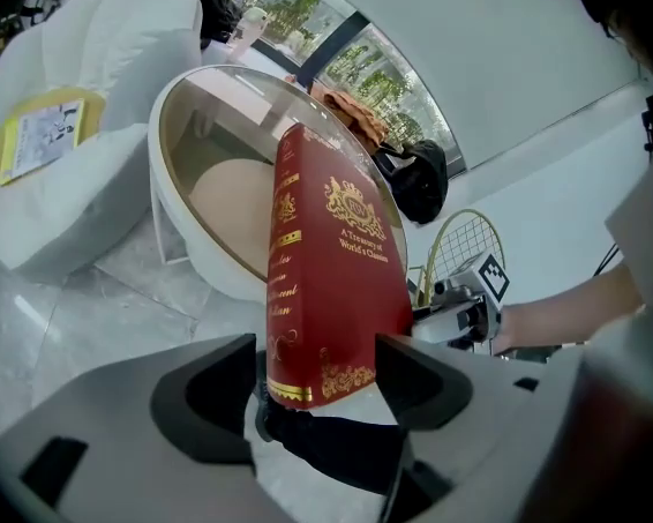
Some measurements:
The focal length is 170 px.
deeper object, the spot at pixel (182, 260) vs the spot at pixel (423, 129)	The spot at pixel (423, 129).
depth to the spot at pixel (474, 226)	76 cm.
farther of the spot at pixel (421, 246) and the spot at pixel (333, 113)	The spot at pixel (421, 246).
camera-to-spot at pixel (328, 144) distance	16 cm.
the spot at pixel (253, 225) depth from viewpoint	43 cm.
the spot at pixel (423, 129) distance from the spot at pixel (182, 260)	137 cm.
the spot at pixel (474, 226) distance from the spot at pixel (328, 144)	99 cm.
